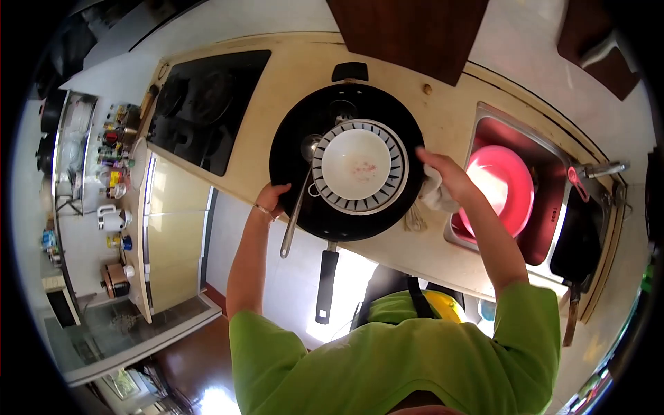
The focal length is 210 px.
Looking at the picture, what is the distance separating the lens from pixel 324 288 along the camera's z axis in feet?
1.354

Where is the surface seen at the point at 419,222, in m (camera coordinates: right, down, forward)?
(0.180, 0.047, 0.446)

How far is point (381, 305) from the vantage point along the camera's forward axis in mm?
453

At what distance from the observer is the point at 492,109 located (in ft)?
1.311

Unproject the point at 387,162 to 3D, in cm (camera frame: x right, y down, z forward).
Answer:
(8.5, -6.5, 35.4)

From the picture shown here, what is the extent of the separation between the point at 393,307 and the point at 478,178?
47.7cm

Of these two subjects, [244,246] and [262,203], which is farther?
[262,203]

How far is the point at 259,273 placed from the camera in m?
0.365

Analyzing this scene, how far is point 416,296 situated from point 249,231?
40.6 centimetres

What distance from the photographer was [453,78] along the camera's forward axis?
388 mm

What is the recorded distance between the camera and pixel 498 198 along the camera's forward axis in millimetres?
574

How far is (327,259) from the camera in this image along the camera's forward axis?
0.419 m

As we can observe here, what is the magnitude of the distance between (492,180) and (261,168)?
28.47 inches

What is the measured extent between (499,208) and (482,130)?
0.287 m

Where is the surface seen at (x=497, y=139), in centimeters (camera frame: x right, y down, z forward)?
(49.7, -19.1, 50.2)

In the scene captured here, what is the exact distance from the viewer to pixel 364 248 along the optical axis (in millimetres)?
477

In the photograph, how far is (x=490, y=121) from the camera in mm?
472

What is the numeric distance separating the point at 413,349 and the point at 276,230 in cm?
130.6

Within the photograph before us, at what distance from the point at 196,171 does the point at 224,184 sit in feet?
0.474
